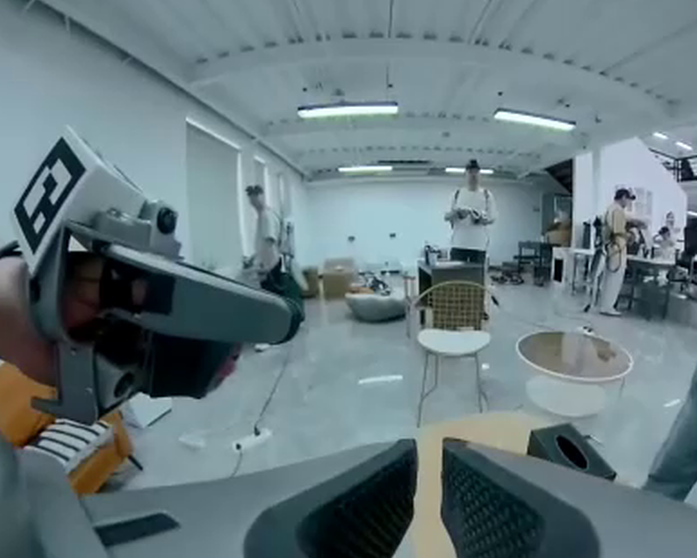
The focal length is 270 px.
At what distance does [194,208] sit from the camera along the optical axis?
3.089m

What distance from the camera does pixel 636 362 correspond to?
1.347 metres

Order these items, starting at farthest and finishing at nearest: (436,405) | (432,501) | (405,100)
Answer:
(405,100), (436,405), (432,501)

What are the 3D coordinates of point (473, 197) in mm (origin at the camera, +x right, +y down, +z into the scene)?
(1338, -937, 2739)

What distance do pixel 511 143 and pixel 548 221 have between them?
1.787 m

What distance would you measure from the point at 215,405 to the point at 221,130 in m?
3.344

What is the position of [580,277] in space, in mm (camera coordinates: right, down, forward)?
(3852, -116, 3490)

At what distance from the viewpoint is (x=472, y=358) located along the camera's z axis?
6.715 ft

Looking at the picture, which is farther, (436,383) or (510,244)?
(510,244)

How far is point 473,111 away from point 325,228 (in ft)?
12.058

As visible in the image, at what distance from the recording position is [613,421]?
3.008ft

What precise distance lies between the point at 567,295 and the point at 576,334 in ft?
10.460

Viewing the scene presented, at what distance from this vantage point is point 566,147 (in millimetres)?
3754

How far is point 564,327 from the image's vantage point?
231.0 centimetres

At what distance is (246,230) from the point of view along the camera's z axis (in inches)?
167.20

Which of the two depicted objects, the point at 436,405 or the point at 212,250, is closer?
the point at 436,405

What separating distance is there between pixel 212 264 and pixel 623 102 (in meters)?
5.566

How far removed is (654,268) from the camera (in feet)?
6.611

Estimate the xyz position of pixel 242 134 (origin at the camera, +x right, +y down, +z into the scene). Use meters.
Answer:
(-1.659, -2.141, 3.979)

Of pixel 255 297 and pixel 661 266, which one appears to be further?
pixel 661 266

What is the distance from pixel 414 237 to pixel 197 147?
12.938ft

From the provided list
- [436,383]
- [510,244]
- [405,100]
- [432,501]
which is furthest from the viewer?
[510,244]

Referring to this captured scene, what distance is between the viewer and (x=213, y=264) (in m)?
3.377
